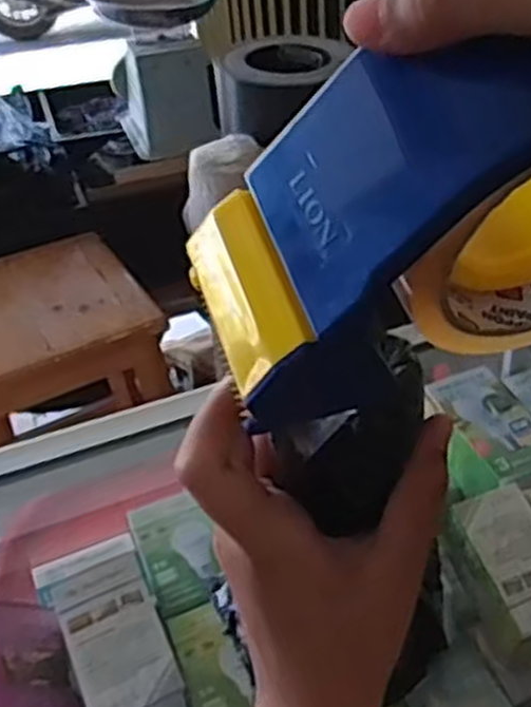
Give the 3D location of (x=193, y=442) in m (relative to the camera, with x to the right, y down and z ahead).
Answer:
(-0.020, 0.026, 0.266)

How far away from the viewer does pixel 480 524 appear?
1.893 feet

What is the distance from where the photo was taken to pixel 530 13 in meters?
0.170

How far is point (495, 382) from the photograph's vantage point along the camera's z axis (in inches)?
27.16

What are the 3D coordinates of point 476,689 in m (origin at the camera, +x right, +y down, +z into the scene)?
(0.142, 0.220, 0.558)

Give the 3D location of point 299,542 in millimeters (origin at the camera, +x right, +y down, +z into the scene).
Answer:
(12, 59, 272)

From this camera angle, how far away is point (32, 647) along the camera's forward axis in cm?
56.7

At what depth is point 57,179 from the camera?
1.604 m

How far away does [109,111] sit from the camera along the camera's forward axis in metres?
2.063

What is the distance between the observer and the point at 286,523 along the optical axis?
0.272m

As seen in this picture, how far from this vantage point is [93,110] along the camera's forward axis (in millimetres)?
2083

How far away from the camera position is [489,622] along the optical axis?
0.592 metres
